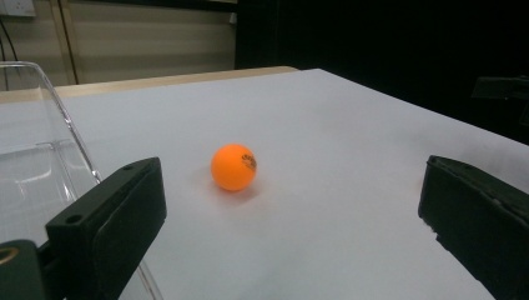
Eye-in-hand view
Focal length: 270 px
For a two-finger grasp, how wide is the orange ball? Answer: around 3.7cm
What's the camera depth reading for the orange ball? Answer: around 21.9cm
